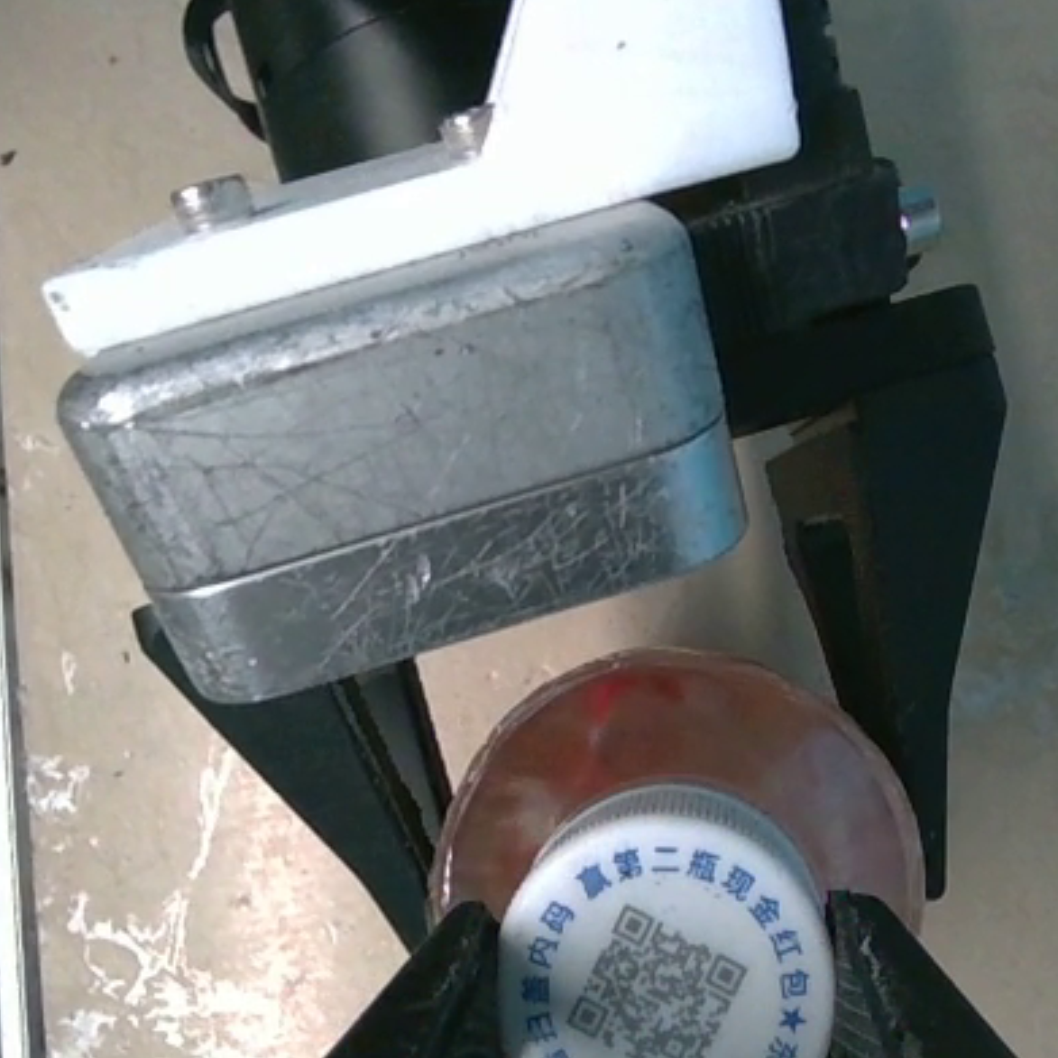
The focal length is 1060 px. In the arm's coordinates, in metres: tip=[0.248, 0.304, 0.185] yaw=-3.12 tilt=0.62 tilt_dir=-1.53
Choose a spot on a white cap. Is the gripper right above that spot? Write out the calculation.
White cap: at (667, 951)
Where the gripper would land: (668, 953)
Offset right in the image ≈ 0.000 m
Offset up in the image ≈ 0.001 m
Image right, in the arm's axes = (cos(yaw), sin(yaw)) = (cos(-3.12), sin(-3.12)) = (-1.000, -0.022)
Image up, in the arm's axes = (-sin(yaw), cos(yaw)) = (0.022, -1.000)
Move = offset right × image right + offset up × image up = 0.000 × (-1.000, -0.022) + 0.001 × (0.022, -1.000) = (0.000, -0.001) m
Target = tip + move = (0.248, 0.304) + (0.000, -0.001) = (0.248, 0.303) m
Distance to move = √(0.000² + (-0.001)²) = 0.001 m
Lined up (within 0.02 m)? 0.001 < 0.02, so yes
